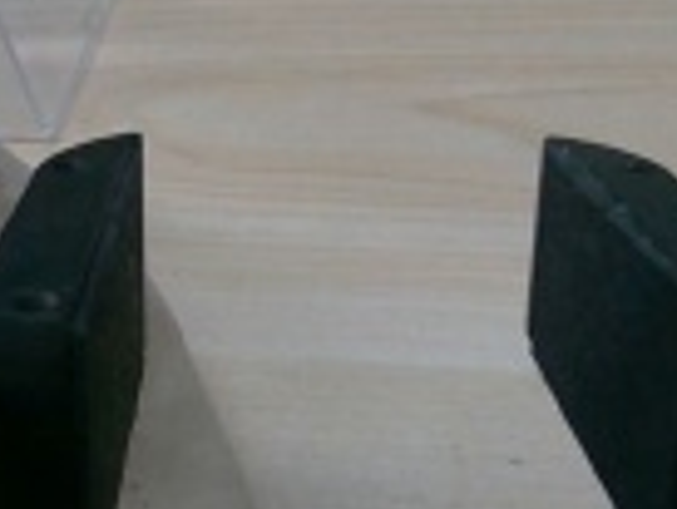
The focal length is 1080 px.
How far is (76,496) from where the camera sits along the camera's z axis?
0.245 ft

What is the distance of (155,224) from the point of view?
0.780 ft

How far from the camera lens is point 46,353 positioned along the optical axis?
0.07 meters

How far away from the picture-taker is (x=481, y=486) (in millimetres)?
194

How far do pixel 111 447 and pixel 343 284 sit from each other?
0.14 meters

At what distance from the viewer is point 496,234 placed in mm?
226

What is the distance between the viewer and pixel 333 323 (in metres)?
0.22

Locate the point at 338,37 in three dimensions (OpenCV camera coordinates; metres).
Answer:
(0.000, -0.055, 0.269)

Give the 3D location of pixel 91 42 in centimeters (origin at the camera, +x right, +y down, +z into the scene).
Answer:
(-6.5, -5.6, 27.6)

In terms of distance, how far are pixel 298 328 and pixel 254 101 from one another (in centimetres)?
6.7

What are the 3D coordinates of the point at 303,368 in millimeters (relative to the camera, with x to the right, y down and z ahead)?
(-7, 22, 212)

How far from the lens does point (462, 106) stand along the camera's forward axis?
25.0 centimetres

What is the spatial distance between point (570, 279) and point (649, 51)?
174 mm

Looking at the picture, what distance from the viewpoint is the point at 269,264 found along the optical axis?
228mm

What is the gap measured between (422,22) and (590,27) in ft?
0.13

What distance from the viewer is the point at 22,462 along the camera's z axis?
7.3 cm
